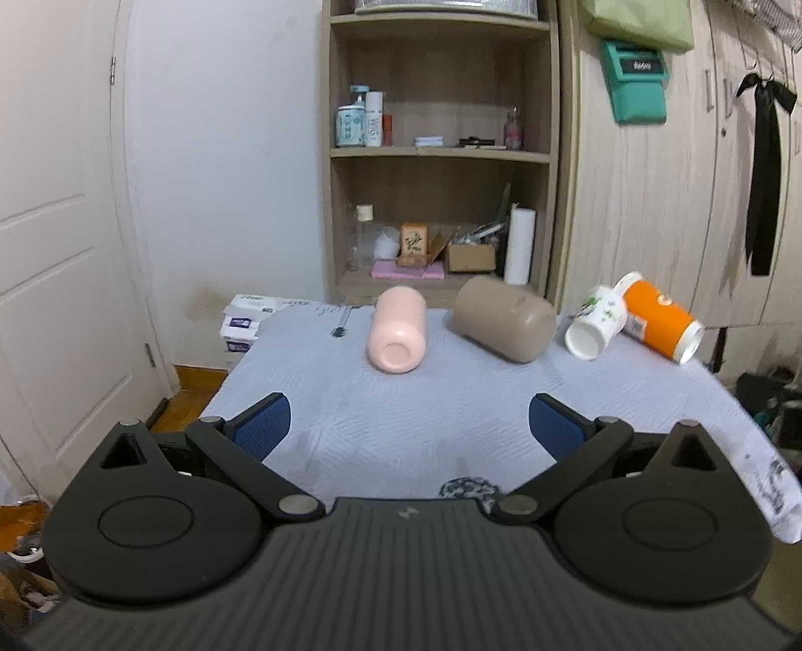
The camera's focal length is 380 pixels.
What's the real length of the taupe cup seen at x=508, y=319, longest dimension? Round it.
12 cm
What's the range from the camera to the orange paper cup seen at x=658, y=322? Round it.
41 cm
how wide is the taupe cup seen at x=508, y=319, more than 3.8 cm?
yes
